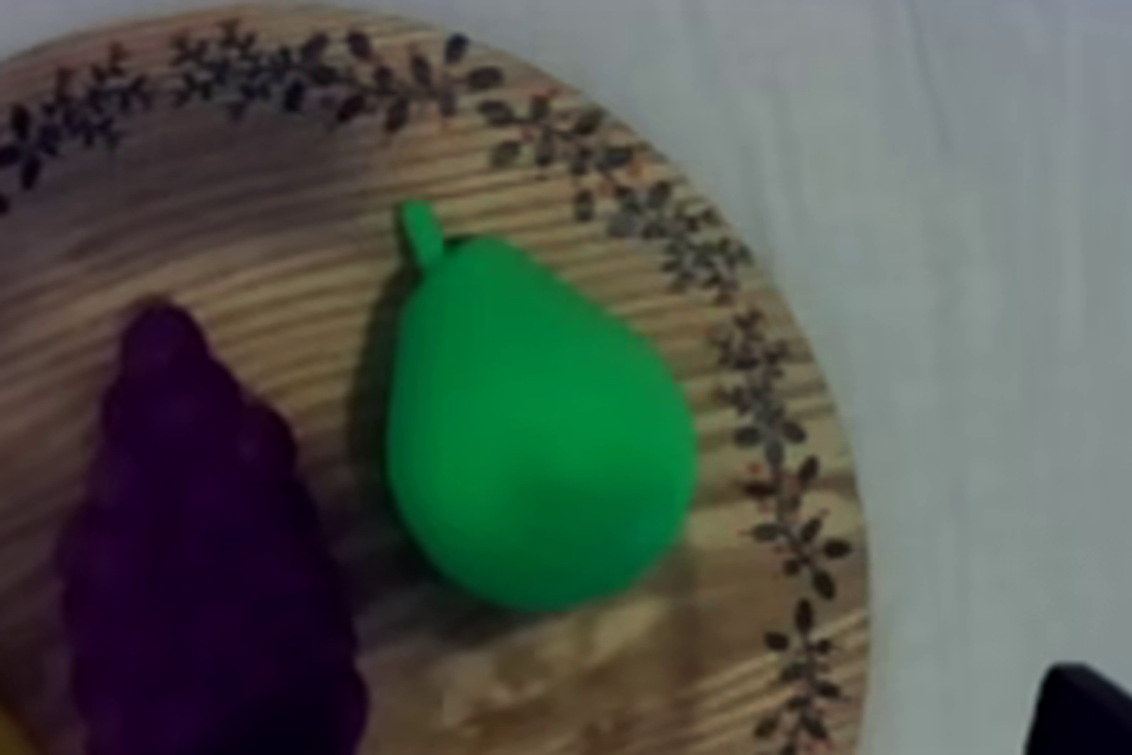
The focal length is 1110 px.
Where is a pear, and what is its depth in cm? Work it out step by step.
Position in the image: (541, 444)
Edge pixels: (531, 610), (553, 276)
Size in pixels = sqrt((553 - 531)^2 + (610 - 276)^2) = 335 px
True size: about 7.7 cm
Depth = focal length * true size / size in pixels = 1110 * 7.7 / 335 = 25.5 cm
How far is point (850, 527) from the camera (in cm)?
32.4
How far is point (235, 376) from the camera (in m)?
0.236
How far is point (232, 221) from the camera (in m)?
0.255
